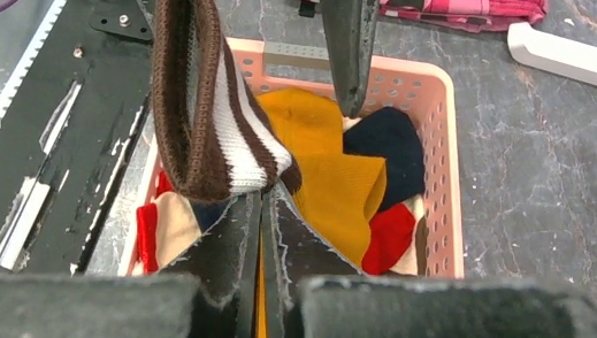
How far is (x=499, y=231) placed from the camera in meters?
0.425

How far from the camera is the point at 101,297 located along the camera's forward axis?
0.034 meters

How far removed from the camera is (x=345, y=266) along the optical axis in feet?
0.275

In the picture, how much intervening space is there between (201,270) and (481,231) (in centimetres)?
38.2

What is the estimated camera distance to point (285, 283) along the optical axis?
0.076 metres

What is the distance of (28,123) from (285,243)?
1.317 ft

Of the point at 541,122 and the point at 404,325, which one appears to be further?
the point at 541,122

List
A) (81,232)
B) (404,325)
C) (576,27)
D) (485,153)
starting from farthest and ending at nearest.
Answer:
(576,27), (485,153), (81,232), (404,325)

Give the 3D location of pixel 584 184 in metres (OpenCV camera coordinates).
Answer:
(0.249, 0.013, 0.450)

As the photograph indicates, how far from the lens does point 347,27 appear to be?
0.171 metres

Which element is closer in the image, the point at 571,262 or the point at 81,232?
the point at 81,232

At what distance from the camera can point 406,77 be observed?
1.264 feet

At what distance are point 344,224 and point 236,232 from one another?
264mm

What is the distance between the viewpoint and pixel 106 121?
1.401ft

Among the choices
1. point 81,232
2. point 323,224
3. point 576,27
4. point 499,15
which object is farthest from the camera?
point 576,27

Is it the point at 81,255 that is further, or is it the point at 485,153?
the point at 485,153

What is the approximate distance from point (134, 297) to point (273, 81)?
37.7cm

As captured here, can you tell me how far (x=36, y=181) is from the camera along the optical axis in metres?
0.399

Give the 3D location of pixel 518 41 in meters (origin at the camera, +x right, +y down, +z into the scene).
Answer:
(0.209, -0.122, 0.479)

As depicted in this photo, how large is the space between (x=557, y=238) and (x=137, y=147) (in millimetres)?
360

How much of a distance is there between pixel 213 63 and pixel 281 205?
37mm

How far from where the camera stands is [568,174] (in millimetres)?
452

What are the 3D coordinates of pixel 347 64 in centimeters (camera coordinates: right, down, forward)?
(1.7, -3.6, 17.1)
